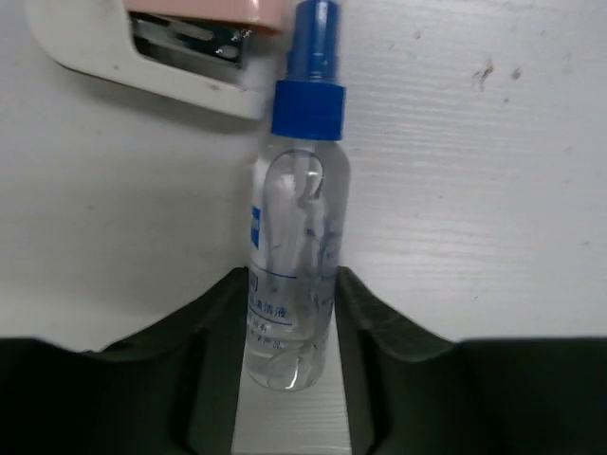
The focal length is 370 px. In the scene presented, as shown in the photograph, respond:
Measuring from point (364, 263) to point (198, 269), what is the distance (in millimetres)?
67

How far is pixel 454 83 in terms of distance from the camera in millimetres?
129

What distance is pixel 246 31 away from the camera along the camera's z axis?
0.346 ft

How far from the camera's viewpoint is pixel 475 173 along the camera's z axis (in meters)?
0.140

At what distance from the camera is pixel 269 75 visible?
0.411 ft

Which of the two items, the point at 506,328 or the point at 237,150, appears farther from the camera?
the point at 506,328

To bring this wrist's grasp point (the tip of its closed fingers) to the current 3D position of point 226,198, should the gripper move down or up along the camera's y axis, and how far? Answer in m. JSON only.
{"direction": "up", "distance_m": 0.029}

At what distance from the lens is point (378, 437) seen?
6.7 cm

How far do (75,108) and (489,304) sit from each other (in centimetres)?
17.8

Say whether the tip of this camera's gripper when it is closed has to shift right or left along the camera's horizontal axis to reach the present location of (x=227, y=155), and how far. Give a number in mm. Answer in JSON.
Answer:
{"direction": "left", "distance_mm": 23}

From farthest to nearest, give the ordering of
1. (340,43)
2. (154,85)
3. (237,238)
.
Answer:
(237,238)
(340,43)
(154,85)

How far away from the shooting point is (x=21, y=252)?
0.469 feet

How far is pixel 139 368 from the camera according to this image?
0.165 ft

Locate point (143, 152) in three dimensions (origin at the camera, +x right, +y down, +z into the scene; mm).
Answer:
(-58, -29, 132)

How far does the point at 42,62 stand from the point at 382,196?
0.125m

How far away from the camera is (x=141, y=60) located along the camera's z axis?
100 mm

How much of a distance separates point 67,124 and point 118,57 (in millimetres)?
44

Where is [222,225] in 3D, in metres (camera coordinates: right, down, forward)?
(-0.032, -0.003, 0.143)

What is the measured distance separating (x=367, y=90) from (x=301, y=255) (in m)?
0.062

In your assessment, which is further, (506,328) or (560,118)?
(506,328)

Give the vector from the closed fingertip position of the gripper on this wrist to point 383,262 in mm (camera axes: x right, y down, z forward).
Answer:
(37, -4, 1)

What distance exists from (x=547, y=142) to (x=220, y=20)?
12.2 centimetres

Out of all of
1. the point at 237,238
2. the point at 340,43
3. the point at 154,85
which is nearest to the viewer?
the point at 154,85

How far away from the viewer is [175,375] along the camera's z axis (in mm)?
63

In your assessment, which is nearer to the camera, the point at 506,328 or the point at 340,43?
the point at 340,43

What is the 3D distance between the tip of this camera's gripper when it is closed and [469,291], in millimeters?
76

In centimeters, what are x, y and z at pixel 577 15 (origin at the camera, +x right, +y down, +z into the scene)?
(9.1, -7.3, 12.3)
